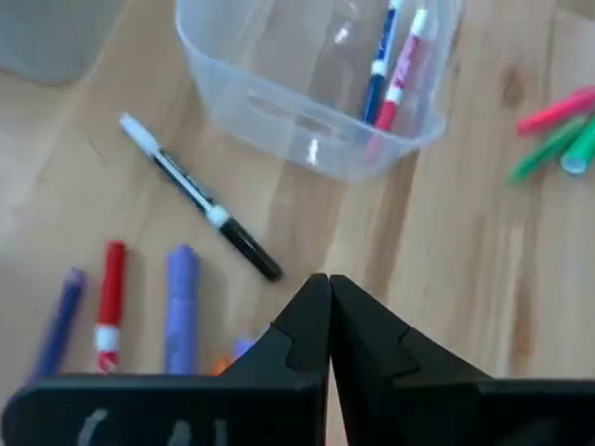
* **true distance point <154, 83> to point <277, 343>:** 24.0 centimeters
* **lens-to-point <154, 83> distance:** 26.1 centimeters
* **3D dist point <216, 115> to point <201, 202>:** 5.5 centimeters
